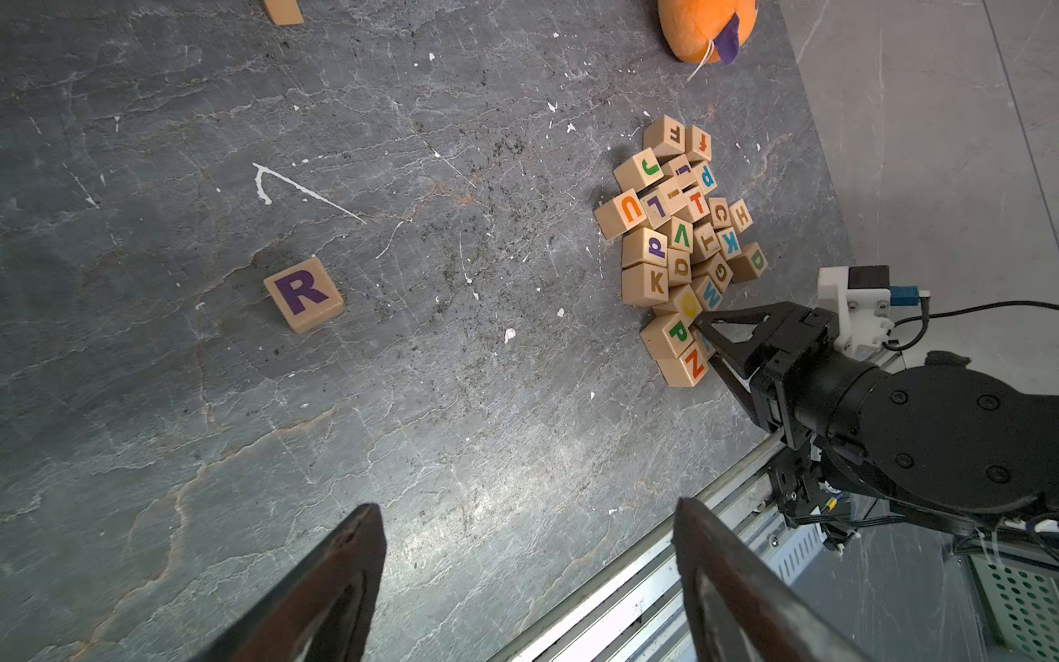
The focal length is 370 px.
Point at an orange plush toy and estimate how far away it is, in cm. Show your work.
Position in the image: (707, 28)
Edge pixels: (663, 32), (750, 32)
Size in pixels = 750 - 663 = 87 px
Physical size ≈ 9.0 cm
Distance from the camera = focal length · physical size / size in pixels = 370 · 9.0 / 87 = 38.3 cm
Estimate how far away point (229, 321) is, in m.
0.212
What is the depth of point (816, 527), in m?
0.433
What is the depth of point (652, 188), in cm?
35.0
